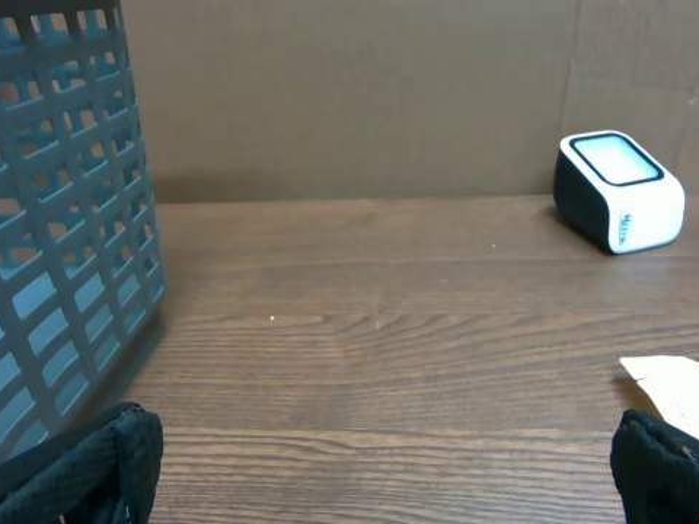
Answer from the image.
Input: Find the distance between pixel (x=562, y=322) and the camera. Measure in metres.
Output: 0.374 m
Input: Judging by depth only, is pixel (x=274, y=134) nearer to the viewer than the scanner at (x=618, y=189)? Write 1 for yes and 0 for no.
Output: 0
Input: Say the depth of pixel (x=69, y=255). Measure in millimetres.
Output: 269 mm
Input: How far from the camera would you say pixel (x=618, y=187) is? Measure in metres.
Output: 0.434 m
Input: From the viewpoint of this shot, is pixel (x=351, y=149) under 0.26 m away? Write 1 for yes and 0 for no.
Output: 0
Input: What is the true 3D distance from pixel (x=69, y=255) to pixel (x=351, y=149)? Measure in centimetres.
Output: 40.1 cm
